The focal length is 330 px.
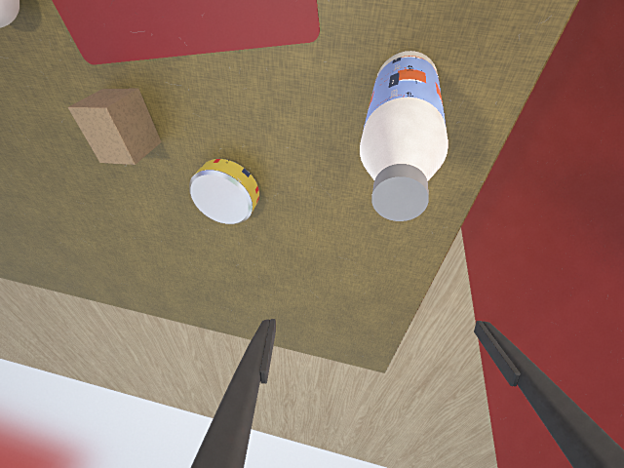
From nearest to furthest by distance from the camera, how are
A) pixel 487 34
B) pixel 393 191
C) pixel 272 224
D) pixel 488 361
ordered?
pixel 393 191 < pixel 487 34 < pixel 272 224 < pixel 488 361

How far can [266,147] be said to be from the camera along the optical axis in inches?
15.24

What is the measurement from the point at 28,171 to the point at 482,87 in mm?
636

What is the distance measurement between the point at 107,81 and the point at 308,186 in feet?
0.85

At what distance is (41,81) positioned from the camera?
15.54 inches

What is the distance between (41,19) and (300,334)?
0.60 m

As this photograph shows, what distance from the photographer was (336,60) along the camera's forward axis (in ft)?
1.00

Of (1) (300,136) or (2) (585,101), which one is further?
(2) (585,101)

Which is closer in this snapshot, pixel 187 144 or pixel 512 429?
pixel 187 144

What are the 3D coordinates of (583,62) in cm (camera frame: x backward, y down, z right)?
(-59.2, -30.9, 49.1)

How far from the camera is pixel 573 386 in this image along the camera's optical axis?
0.46 metres

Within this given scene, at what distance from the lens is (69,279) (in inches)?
28.88

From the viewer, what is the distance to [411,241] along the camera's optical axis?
0.43 m

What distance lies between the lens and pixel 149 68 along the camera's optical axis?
1.158 ft

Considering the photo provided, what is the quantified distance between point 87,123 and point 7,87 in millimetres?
169

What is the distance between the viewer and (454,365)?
197.4 cm

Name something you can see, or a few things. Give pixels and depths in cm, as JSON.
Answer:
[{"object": "bottle", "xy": [404, 136], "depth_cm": 19.0}, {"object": "can", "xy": [224, 191], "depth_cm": 40.2}, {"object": "box", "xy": [116, 125], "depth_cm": 34.6}]

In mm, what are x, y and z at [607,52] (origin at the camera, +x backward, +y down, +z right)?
(-532, -295, 481)
